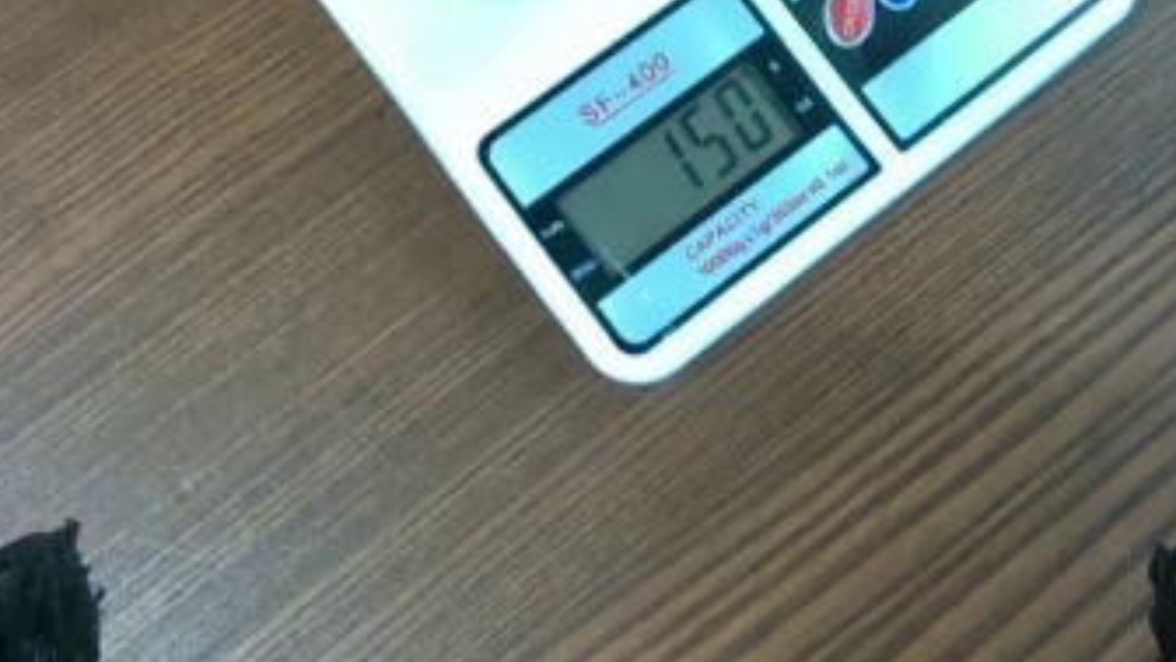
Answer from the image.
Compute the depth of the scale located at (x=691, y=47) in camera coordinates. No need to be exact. Approximately 24 cm.
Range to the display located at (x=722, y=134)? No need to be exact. 24 cm.
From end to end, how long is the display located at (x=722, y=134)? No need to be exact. Somewhere around 5 cm.
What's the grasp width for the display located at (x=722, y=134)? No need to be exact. It's about 2 cm across.
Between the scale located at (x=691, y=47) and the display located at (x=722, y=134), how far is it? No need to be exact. ~2 cm
